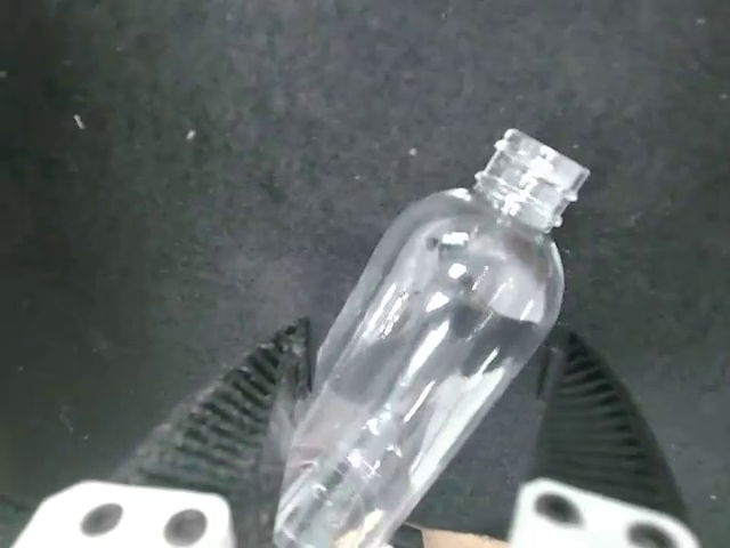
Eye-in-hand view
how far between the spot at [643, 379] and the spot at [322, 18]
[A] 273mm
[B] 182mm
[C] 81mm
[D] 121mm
[D]
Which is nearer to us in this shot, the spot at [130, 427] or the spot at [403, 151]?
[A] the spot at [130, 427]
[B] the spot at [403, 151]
[B]
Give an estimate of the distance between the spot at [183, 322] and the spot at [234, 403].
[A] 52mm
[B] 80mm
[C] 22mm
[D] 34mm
[A]
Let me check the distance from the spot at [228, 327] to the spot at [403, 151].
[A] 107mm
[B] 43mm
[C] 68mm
[C]
